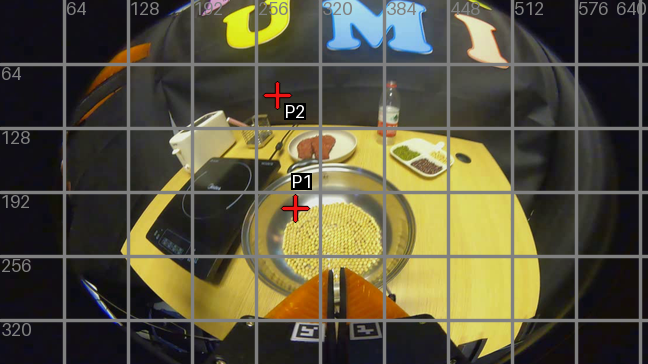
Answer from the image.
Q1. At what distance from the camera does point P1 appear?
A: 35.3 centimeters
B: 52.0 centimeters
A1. A

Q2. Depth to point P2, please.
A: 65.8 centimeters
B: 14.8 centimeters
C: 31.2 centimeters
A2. A

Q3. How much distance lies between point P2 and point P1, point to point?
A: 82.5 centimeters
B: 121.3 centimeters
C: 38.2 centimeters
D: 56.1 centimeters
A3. D

